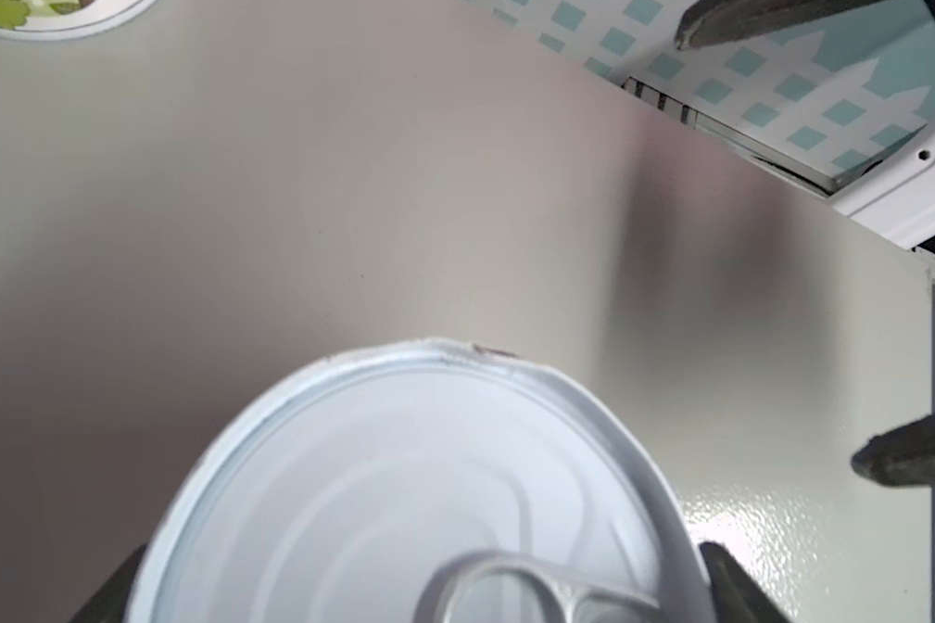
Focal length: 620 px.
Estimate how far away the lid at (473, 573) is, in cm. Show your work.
Real size ≈ 6.9 cm
Edge pixels: (140, 573), (704, 573)
Size in pixels = 704 - 140 = 564 px
Distance from the camera = focal length · real size / size in pixels = 620 · 6.9 / 564 = 7.6 cm
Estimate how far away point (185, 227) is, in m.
0.16
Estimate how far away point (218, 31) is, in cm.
18.3
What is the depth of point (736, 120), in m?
0.71
